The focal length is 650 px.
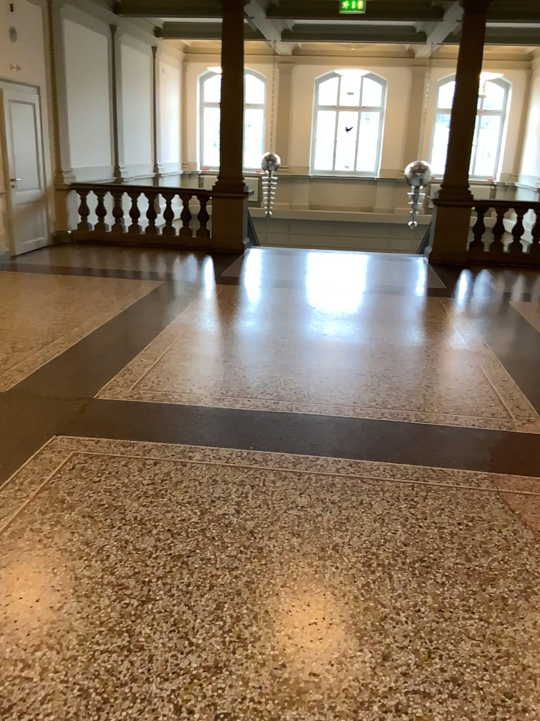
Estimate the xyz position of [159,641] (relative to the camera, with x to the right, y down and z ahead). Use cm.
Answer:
(-35, 89, 208)

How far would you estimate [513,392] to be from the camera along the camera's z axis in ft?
14.4

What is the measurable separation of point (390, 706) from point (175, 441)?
194cm

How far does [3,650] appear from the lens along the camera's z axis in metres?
2.02

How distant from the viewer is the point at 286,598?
7.55 ft

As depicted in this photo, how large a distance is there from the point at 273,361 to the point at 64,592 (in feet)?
9.02

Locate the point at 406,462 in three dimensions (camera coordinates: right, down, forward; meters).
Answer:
(0.70, 0.53, 3.37)

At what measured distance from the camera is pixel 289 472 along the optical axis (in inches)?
127

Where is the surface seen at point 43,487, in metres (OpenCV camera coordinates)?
(-1.03, 0.58, 2.97)

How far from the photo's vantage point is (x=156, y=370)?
4.54m

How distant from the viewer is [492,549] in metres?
2.63

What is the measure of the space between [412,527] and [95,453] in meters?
1.60

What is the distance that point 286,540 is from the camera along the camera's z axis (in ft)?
8.70

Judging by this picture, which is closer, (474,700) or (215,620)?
(474,700)

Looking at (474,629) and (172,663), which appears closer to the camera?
(172,663)

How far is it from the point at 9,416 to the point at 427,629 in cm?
259

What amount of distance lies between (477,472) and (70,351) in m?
3.01

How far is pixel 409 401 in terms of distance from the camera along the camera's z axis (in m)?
4.15

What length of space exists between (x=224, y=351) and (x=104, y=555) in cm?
262

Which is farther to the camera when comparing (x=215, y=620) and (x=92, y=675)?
(x=215, y=620)

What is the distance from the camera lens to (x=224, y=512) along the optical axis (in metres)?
2.84
